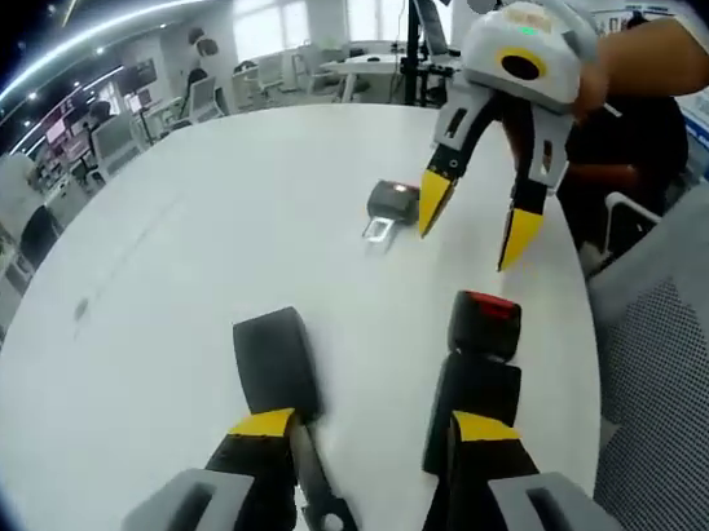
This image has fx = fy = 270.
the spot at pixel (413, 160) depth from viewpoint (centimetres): 37.3
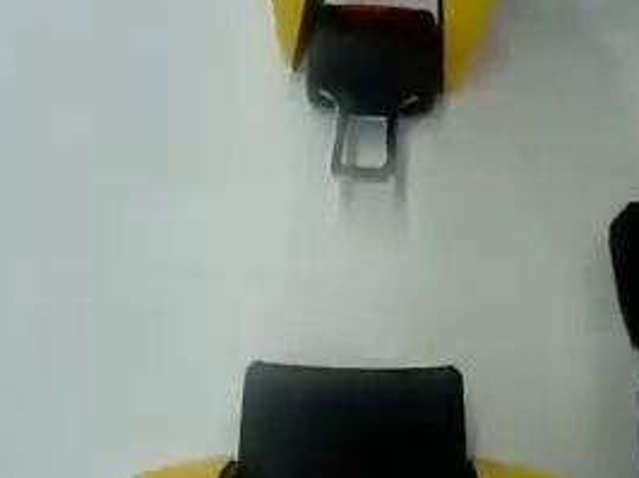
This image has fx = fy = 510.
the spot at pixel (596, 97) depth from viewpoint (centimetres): 19.5
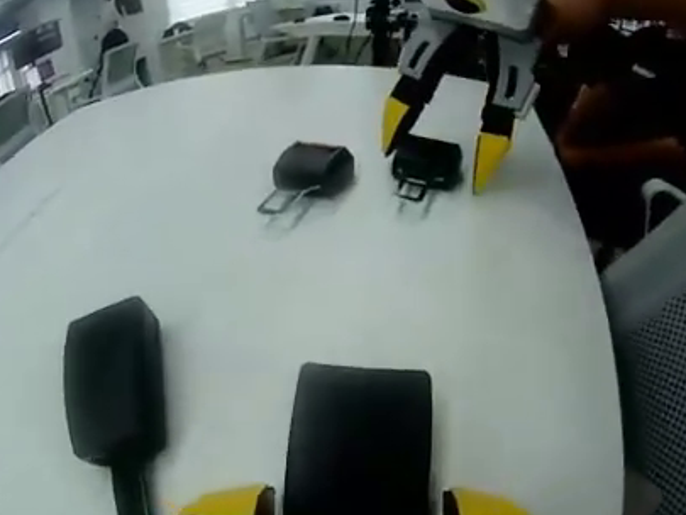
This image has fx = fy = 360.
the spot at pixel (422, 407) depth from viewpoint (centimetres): 11.2
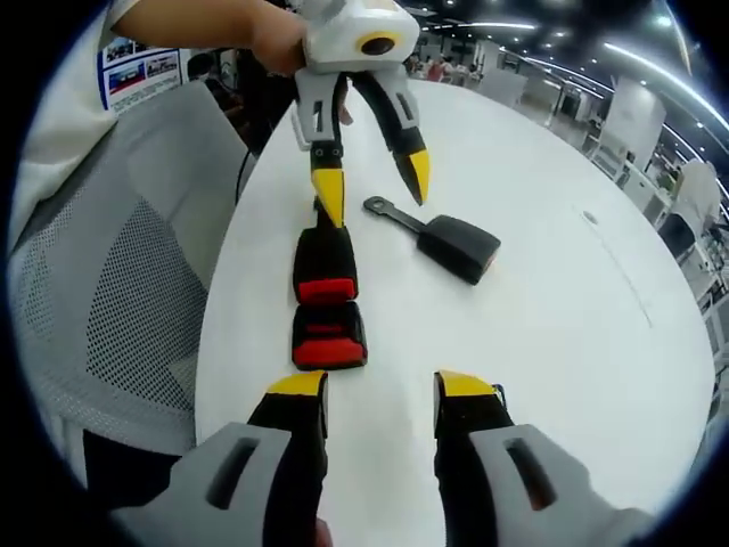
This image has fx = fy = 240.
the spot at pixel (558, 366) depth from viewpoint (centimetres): 16.9
